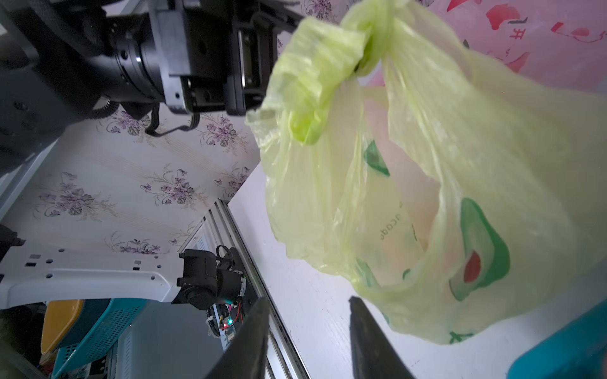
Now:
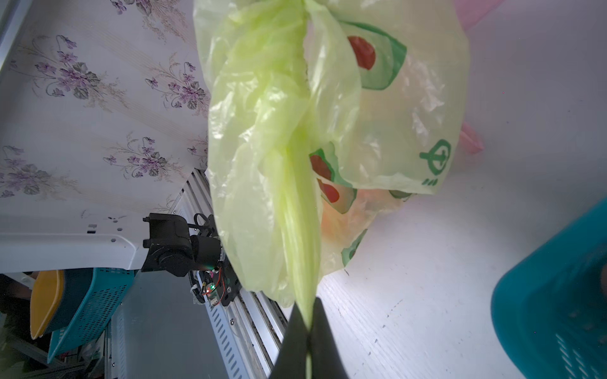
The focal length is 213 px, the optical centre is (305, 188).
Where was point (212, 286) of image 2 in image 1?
[230, 321]
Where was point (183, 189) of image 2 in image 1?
[205, 217]
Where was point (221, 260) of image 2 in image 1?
[241, 295]
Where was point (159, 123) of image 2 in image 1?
[193, 157]
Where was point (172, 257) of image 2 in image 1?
[200, 295]
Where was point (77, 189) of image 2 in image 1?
[113, 212]
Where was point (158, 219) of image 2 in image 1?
[191, 255]
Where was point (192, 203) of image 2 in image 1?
[213, 231]
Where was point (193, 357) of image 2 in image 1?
out of view
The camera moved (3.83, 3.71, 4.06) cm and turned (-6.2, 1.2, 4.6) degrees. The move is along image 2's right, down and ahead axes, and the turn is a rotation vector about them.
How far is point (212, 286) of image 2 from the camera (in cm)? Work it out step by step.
Match in image 1: (230, 321)
Lens distortion: small, but non-square pixels can throw off triangulation
Depth ≈ 41.6 cm
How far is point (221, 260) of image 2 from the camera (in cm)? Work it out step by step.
Match in image 1: (241, 295)
Lens distortion: small, but non-square pixels can throw off triangulation
Depth ≈ 42.8 cm
